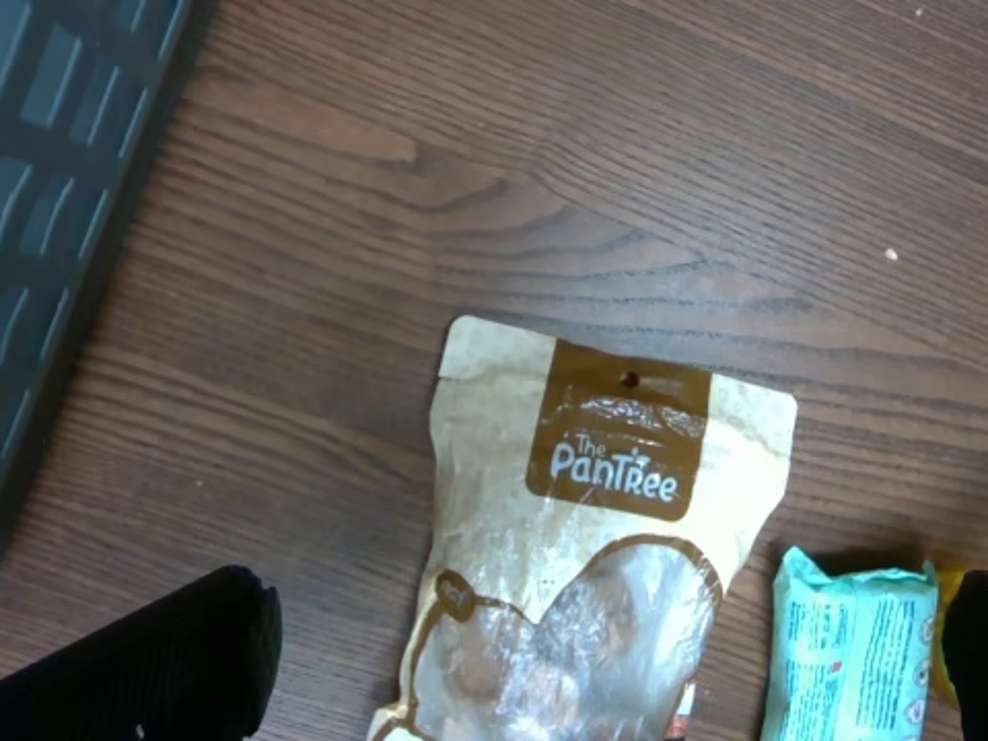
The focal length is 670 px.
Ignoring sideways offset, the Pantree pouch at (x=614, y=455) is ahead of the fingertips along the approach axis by 15.7cm.
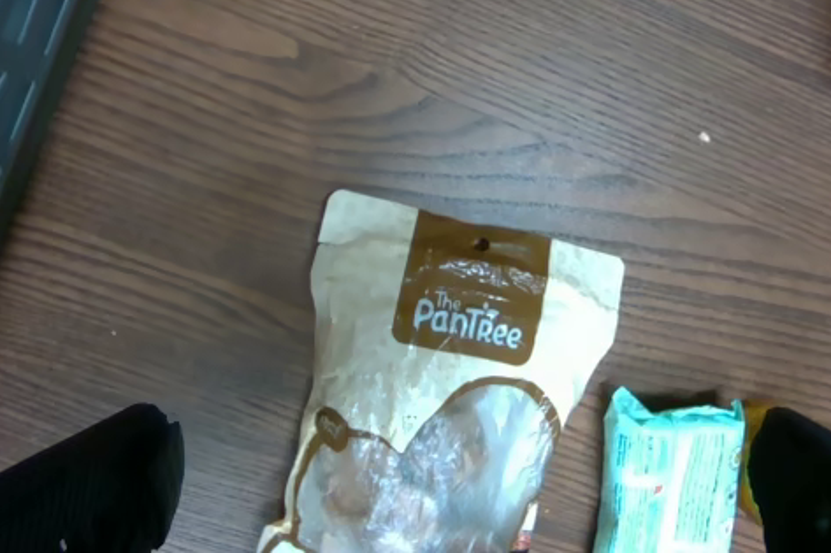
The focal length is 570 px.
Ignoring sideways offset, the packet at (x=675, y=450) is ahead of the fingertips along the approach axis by 14.2cm.
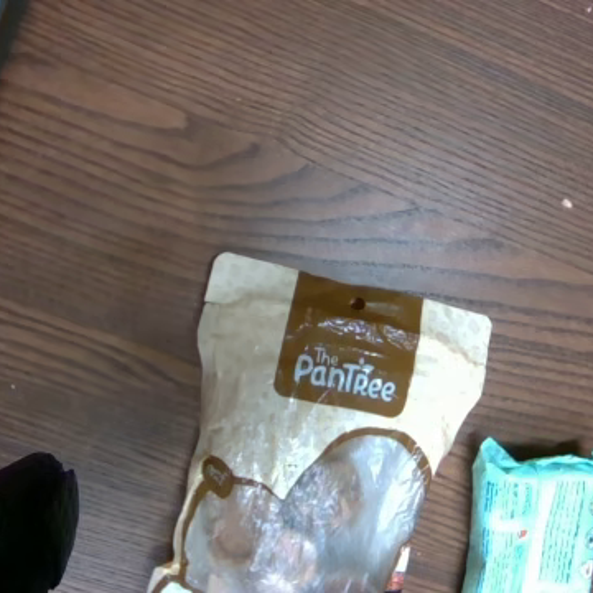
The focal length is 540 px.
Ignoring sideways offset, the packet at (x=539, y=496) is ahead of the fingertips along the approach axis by 14.2cm.
